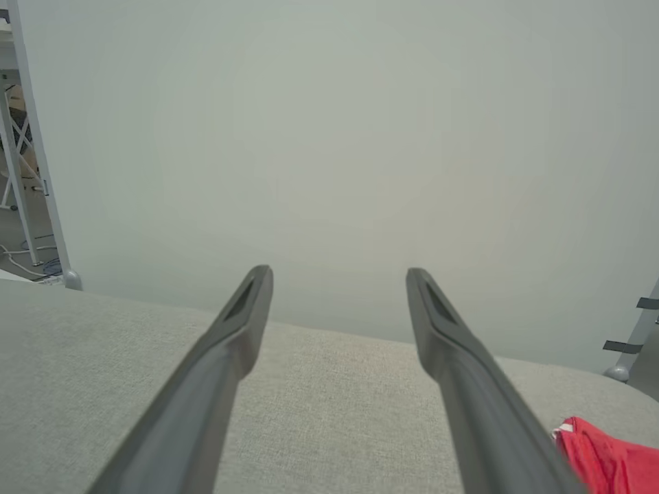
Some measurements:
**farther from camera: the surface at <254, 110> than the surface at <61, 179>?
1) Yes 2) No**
2

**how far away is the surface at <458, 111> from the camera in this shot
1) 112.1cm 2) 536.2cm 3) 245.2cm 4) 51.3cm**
4

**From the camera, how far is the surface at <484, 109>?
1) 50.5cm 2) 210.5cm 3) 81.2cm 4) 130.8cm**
1

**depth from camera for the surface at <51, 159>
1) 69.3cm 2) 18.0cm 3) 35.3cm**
1

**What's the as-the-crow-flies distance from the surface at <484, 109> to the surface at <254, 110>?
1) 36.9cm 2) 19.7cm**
1

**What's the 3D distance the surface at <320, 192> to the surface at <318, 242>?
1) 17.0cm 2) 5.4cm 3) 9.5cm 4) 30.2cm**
3

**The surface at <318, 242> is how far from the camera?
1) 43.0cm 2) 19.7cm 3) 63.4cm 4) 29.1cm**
3

